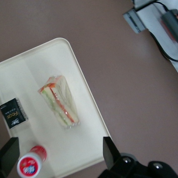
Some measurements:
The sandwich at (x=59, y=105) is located 199 millimeters from the end effector's fingertips.
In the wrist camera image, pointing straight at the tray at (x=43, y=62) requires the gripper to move up.
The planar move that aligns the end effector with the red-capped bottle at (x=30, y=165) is 85 millimeters left and 145 millimeters down.
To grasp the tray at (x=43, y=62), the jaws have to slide left.
